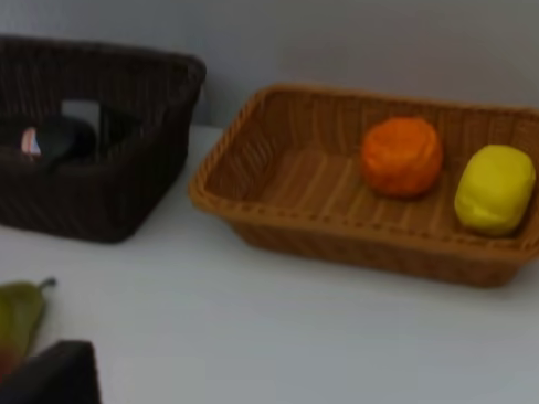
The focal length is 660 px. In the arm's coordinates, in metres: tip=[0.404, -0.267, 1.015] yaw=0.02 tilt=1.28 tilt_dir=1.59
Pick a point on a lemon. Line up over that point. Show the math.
Lemon: pixel (497, 181)
Spot straight below the gripper: below the image
Gap right in the image ≈ 0.116 m
Gap up in the image ≈ 0.346 m
Image right, in the arm's axes = (cos(yaw), sin(yaw)) = (cos(0.02), sin(0.02)) = (1.000, 0.020)
Image up, in the arm's axes = (-sin(yaw), cos(yaw)) = (-0.020, 1.000)
Move = gap right × image right + gap up × image up = 0.116 × (1.000, 0.020) + 0.346 × (-0.020, 1.000) = (0.109, 0.348) m
New position = tip + move = (0.404, -0.267) + (0.109, 0.348) = (0.513, 0.081) m
Length of the move = √(0.109² + 0.348²) = 0.365 m
Already lined up (within 0.02 m)? 0.365 ≥ 0.02, so no
